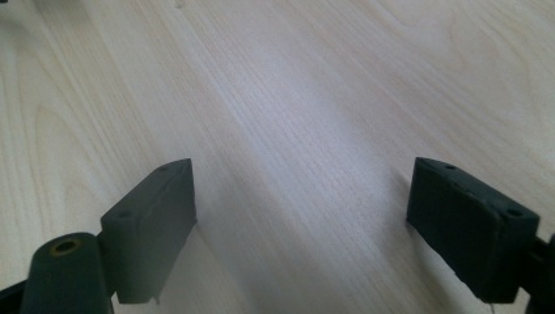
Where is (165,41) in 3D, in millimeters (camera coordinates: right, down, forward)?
(-54, -56, 137)

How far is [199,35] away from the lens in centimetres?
13.7

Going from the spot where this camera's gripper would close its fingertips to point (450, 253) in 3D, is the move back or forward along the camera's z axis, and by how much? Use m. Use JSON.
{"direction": "back", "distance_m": 0.040}

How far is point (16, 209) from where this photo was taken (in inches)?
4.41

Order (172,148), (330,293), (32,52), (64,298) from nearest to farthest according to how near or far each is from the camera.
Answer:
(64,298), (330,293), (172,148), (32,52)

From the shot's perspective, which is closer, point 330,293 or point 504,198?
point 504,198

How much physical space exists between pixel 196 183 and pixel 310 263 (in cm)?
5.2

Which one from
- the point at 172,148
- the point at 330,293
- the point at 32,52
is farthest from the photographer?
the point at 32,52

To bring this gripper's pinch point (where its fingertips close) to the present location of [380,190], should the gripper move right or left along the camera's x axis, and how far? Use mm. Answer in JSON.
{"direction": "right", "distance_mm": 30}

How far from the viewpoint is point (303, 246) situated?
102 millimetres

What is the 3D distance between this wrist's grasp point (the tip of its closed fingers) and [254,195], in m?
0.020

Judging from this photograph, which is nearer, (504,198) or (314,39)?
(504,198)

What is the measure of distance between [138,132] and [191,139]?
0.024 meters

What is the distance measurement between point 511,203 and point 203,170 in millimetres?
96

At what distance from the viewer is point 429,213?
0.079 metres

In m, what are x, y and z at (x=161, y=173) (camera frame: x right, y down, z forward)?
(-0.032, 0.005, 0.080)

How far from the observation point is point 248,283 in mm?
99

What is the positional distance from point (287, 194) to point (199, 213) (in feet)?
0.112

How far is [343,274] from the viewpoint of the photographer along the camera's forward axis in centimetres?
9.8

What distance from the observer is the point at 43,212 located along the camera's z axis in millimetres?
111

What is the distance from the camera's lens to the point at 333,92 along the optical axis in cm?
12.2

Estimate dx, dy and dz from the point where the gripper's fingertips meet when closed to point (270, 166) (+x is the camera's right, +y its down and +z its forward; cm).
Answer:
(-1.2, -0.3, 0.0)

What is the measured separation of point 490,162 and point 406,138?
0.104ft

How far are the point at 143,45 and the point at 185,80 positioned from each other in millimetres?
32

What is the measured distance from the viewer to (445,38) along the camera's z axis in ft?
0.420

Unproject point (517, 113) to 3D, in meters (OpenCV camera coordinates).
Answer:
(0.097, -0.018, 0.114)
